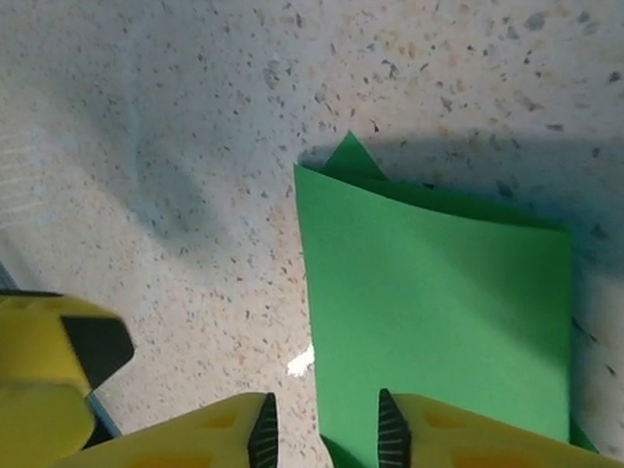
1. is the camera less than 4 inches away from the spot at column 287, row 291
nope
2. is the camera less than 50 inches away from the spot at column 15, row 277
yep
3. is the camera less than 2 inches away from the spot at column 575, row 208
nope
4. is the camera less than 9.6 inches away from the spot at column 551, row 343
yep
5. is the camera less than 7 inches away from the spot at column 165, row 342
nope
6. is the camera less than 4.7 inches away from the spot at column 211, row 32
nope
